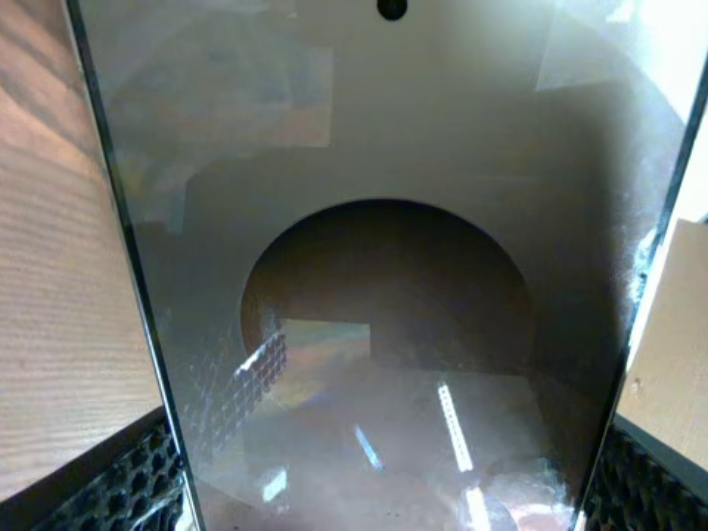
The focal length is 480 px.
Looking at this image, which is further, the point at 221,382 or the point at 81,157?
the point at 81,157

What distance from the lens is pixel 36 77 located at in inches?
7.41

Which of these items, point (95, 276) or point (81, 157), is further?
point (95, 276)

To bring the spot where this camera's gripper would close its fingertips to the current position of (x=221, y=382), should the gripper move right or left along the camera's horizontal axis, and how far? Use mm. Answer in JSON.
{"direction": "left", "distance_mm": 28}

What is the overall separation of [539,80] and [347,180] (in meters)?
0.029

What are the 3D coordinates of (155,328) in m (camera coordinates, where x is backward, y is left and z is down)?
(-0.080, 0.032, 0.010)

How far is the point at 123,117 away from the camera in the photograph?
0.067 meters

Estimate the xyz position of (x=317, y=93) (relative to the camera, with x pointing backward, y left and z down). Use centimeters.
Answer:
(-6.3, 0.5, -2.3)

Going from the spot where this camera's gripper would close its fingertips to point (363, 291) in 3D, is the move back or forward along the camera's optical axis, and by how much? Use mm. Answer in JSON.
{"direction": "back", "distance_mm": 21}

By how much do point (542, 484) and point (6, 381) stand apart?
239mm

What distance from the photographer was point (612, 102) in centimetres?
6.0

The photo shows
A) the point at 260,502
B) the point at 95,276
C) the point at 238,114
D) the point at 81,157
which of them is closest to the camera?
the point at 238,114

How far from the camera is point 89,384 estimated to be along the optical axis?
0.879ft

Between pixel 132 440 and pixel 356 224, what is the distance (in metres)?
0.053

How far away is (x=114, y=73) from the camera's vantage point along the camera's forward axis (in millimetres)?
65

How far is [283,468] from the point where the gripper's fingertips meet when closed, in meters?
0.020

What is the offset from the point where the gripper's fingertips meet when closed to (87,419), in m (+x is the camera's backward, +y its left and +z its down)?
(-0.182, 0.154, 0.052)

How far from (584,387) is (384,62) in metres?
0.060

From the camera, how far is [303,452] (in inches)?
3.45

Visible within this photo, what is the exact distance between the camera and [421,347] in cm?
7.7

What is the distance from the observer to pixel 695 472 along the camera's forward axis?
6.5 cm

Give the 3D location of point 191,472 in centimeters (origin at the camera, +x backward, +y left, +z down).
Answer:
(-9.2, 3.0, 3.9)

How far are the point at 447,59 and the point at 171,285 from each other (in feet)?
0.171

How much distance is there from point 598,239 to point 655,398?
0.834m

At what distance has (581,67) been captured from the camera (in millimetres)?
59

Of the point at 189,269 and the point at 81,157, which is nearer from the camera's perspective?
the point at 189,269

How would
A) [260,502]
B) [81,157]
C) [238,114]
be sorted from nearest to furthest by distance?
[238,114], [260,502], [81,157]
